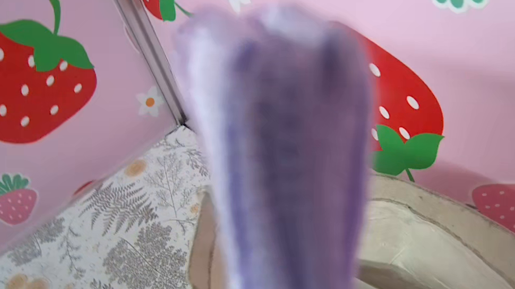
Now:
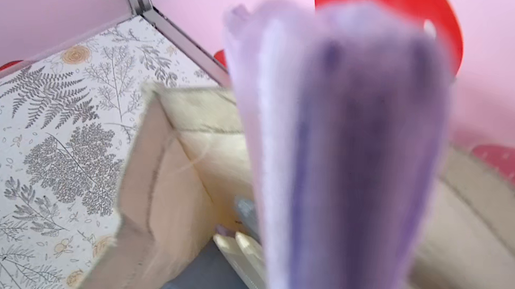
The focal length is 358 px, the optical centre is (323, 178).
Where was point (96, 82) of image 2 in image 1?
[154, 188]
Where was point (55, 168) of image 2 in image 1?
[127, 266]
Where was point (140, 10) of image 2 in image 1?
[183, 121]
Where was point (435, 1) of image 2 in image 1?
[414, 83]
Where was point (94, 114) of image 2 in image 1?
[154, 214]
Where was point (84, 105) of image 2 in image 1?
[145, 208]
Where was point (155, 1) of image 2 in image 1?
[194, 111]
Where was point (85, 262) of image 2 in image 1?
out of view
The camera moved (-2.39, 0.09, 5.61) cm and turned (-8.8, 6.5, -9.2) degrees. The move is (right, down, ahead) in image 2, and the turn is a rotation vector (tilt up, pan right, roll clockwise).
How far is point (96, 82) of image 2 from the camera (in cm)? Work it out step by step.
Same point in image 1: (154, 188)
Lens distortion: small, but non-square pixels can throw off triangulation
Depth ≈ 52.9 cm
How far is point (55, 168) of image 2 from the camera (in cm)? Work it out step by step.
Same point in image 1: (127, 266)
Lens distortion: small, but non-square pixels can throw off triangulation
Depth ≈ 45.0 cm
